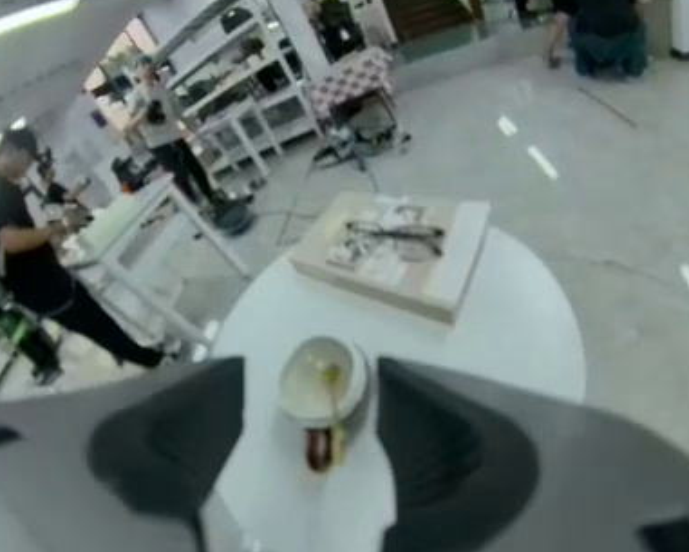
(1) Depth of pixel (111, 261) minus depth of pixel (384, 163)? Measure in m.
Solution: Approximately -0.99 m.
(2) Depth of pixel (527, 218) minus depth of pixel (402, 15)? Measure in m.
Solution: Approximately -2.45 m.
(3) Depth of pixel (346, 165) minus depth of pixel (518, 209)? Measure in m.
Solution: Approximately 0.87 m.
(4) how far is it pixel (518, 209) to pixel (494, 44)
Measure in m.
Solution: Approximately 2.44 m.
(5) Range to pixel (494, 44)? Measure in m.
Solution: Approximately 2.12 m.
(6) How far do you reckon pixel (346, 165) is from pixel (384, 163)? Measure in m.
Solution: Approximately 0.34 m.
